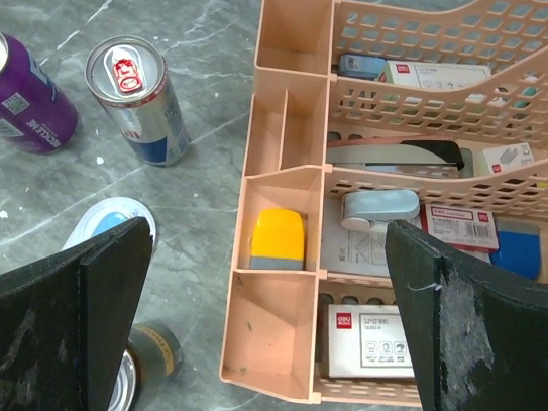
the purple Fanta can side relative to gripper (left/right) - left
gripper advance to level with the purple Fanta can - 143 millimetres
